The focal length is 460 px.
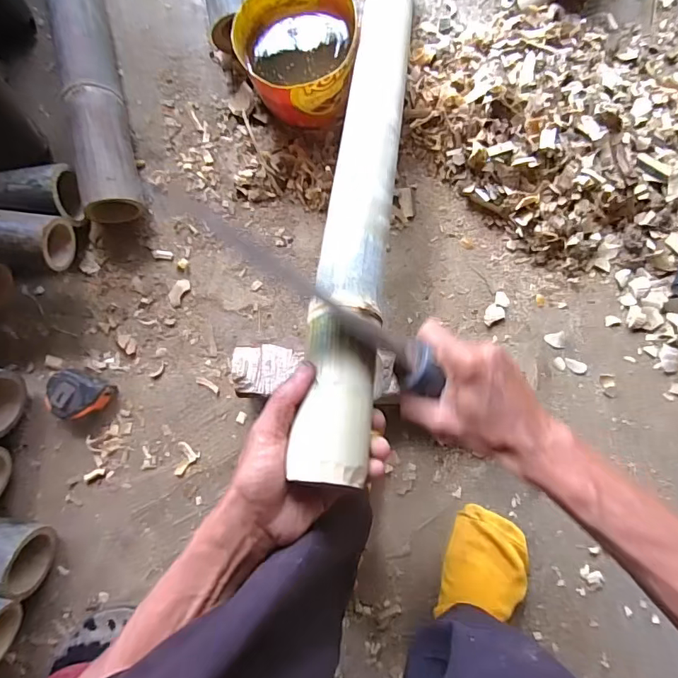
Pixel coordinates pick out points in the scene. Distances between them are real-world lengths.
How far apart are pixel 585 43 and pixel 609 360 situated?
41.0 cm

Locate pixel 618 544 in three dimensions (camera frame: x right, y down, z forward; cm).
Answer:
(17.6, 12.7, 29.3)

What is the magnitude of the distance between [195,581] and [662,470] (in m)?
0.516

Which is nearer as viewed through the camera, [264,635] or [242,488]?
[264,635]

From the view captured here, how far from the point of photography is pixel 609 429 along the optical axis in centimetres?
53.9

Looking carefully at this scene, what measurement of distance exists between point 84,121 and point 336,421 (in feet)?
1.635

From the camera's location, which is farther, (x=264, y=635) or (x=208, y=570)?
(x=208, y=570)

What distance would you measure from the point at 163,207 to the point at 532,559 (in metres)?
0.628

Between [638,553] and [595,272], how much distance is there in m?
0.368

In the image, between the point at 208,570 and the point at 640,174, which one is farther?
the point at 640,174

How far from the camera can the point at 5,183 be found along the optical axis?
0.541 metres

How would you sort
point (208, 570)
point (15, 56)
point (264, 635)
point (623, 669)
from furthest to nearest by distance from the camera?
1. point (15, 56)
2. point (623, 669)
3. point (208, 570)
4. point (264, 635)

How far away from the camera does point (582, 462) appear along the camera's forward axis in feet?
1.047

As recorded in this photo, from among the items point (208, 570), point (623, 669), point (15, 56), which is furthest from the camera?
point (15, 56)

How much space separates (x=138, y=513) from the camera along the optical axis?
59.3 cm

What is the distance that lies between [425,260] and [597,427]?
11.14 inches

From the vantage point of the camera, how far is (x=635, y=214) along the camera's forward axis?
0.542 metres

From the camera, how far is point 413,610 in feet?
1.792

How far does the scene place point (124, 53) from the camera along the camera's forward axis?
61.7cm

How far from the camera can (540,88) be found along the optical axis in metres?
0.537

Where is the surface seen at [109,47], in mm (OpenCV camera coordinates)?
(-307, -395, 600)

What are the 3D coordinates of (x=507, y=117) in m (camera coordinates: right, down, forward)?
(0.204, -0.267, 0.526)

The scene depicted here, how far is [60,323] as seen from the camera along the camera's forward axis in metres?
0.616
